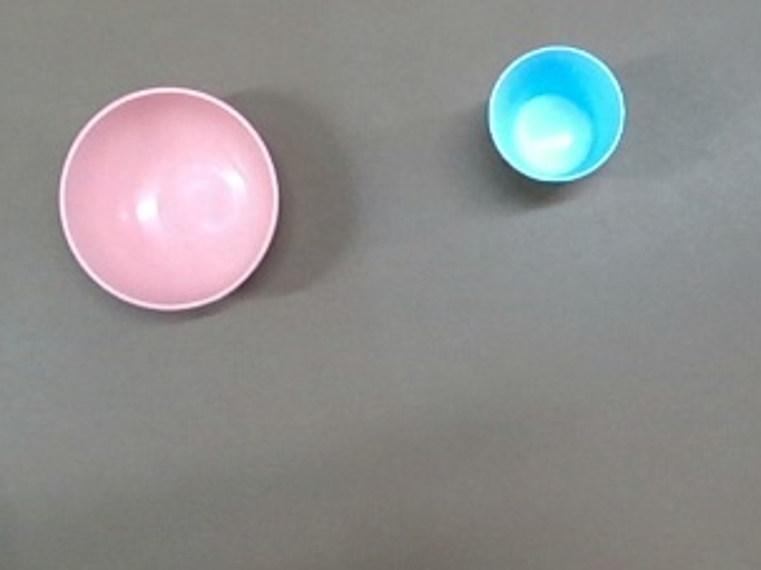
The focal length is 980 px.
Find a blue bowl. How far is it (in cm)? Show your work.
Position in the image: (558, 99)
Opposite edges: (488, 114), (624, 114)
Apparent size = 624 − 488 = 136 px
Physical size ≈ 8.1 cm
Depth = focal length × physical size / apparent size = 980 × 8.1 / 136 = 58.4 cm
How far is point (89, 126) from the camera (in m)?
0.59
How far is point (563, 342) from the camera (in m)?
0.64
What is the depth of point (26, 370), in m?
0.65
